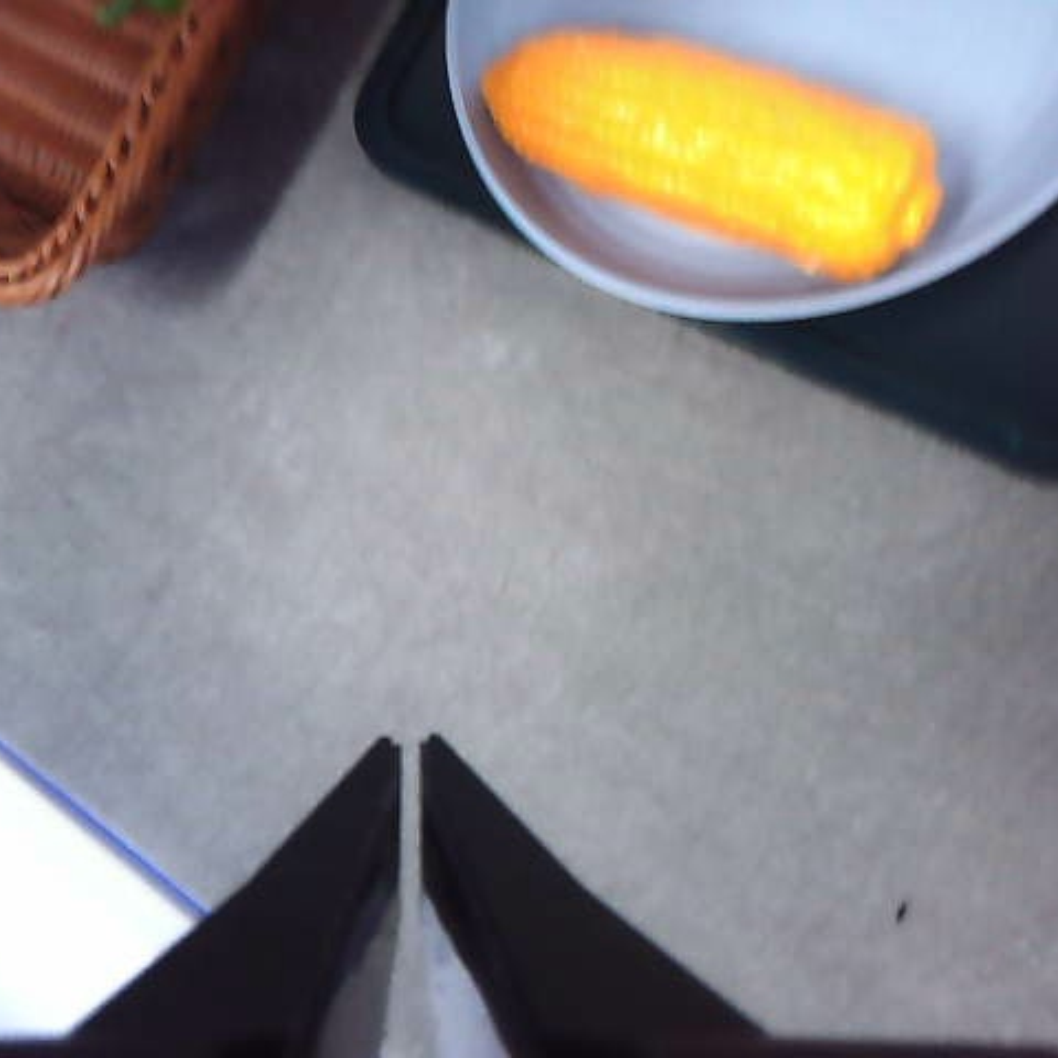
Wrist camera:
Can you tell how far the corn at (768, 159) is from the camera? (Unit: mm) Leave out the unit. 265
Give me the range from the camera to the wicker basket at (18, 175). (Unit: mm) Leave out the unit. 398
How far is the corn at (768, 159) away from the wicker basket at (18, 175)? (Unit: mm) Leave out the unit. 286
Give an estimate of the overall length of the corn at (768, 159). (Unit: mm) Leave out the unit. 132
